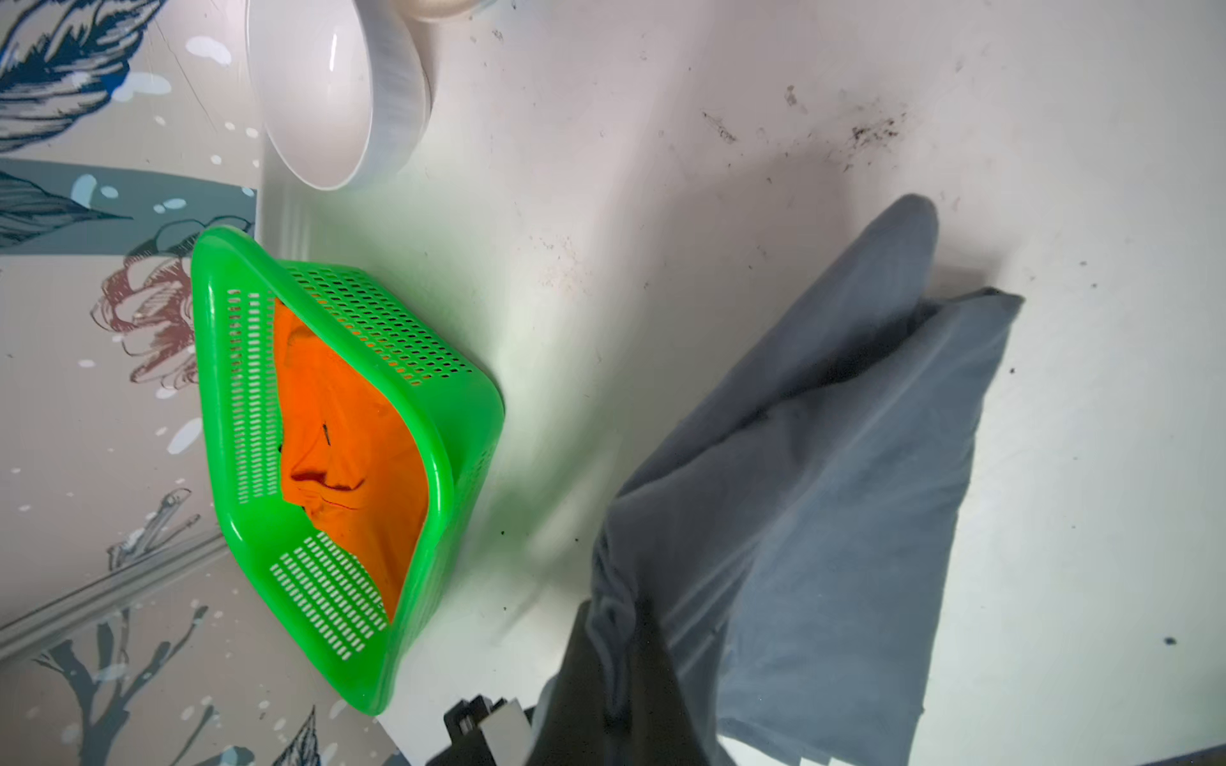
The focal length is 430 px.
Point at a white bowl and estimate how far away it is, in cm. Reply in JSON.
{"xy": [338, 78], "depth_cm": 29.4}
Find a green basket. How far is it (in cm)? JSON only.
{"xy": [312, 583], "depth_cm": 43.9}
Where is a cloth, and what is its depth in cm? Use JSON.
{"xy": [351, 458], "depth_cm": 38.9}
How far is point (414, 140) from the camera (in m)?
0.28
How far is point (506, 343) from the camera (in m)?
0.32
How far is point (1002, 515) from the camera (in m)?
0.20
